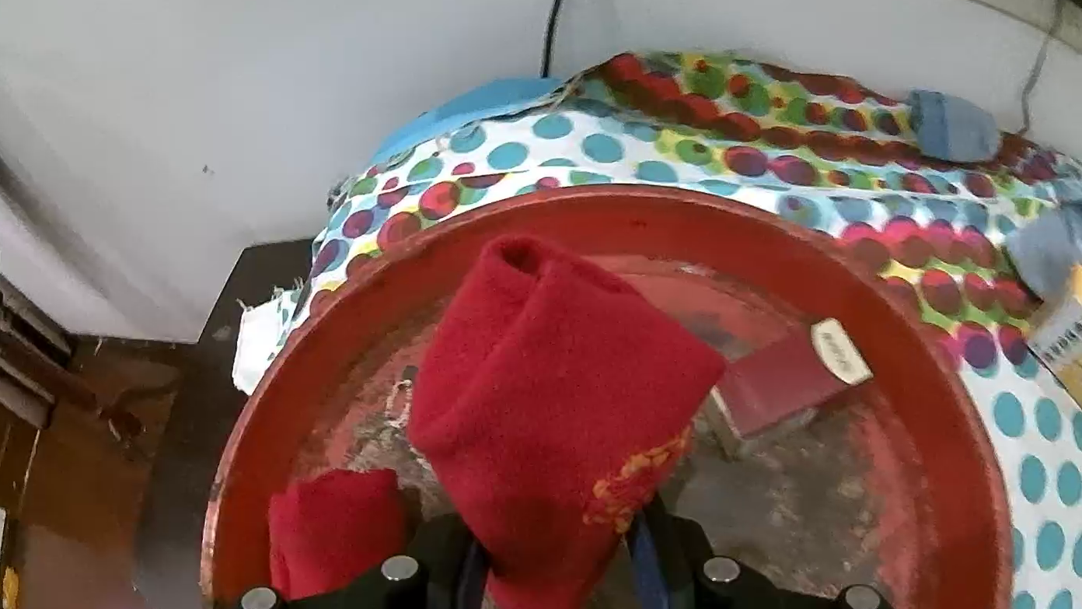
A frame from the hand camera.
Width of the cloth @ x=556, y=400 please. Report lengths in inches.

2.0 inches.

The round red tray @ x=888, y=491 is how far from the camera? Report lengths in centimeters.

15.5 centimeters.

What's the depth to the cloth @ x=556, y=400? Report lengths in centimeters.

7.9 centimeters.

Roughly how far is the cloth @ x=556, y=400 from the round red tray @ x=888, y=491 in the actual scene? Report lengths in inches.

6.4 inches.

